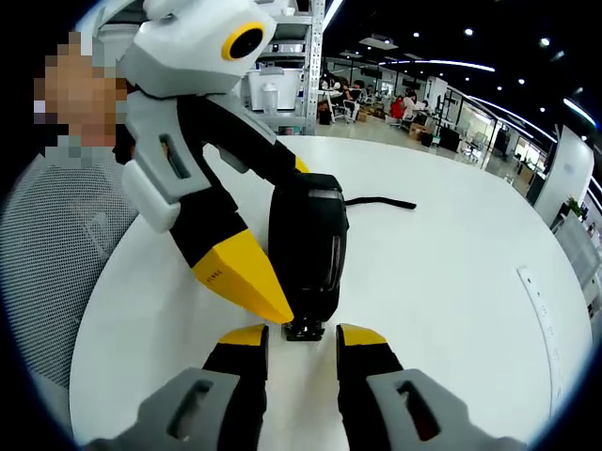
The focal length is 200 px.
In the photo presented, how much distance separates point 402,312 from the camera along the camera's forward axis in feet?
0.460

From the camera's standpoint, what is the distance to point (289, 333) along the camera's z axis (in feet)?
0.382

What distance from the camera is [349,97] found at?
3495 mm

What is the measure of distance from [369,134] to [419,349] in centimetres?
382.4

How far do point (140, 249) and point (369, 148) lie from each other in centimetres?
47.3

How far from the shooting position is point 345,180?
0.953 feet

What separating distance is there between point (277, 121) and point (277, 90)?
0.821 feet

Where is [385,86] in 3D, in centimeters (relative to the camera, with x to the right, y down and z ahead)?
(226.8, -410.5, 415.3)

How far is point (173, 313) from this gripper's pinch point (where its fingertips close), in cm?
11.0

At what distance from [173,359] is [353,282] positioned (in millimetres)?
158

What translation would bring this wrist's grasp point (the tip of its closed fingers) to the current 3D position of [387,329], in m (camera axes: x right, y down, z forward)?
(0.059, 0.012, 0.005)

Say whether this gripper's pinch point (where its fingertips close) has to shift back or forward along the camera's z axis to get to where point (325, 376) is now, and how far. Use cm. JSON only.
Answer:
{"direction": "back", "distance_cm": 2.0}

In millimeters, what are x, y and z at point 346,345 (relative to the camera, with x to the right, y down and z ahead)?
(21, 55, 85)

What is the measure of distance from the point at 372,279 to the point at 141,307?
20.9 cm

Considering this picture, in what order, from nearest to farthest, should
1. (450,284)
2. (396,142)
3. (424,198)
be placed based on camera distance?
(450,284), (424,198), (396,142)

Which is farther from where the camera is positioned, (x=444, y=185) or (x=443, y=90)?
(x=443, y=90)

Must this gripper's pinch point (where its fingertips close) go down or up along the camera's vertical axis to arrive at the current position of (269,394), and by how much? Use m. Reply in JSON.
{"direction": "down", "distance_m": 0.041}

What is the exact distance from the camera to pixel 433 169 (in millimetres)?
382

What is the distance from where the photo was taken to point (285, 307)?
79 mm

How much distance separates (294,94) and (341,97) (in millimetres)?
3439

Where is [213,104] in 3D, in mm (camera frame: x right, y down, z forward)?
(-55, -76, 92)

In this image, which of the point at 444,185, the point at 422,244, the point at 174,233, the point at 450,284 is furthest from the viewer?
the point at 444,185

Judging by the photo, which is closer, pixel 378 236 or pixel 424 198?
pixel 378 236

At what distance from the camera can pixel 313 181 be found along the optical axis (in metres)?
0.111

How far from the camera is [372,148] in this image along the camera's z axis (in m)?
0.427

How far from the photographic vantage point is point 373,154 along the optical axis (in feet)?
1.302

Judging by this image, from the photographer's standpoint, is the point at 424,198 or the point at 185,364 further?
the point at 424,198
